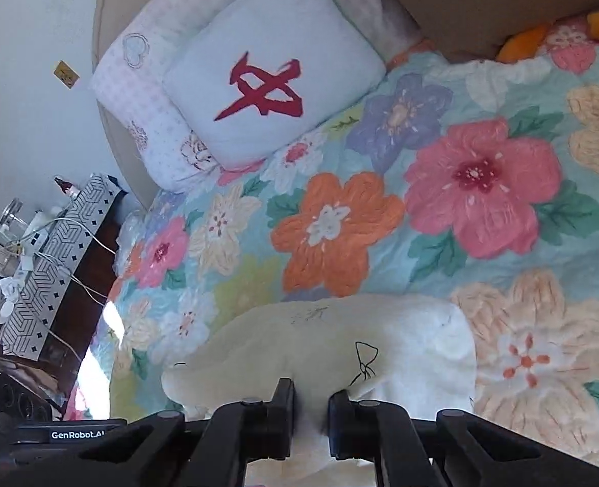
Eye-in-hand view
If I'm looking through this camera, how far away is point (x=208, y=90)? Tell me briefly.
About 57.7 centimetres.

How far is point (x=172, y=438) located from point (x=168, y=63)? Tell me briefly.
Around 73.7 centimetres, point to point.

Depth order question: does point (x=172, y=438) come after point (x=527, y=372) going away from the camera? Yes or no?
No.

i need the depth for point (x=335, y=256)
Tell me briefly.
39.1 centimetres or so.

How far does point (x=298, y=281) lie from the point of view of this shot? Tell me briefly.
Estimated at 41.9 centimetres.

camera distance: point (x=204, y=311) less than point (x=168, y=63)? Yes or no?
Yes.

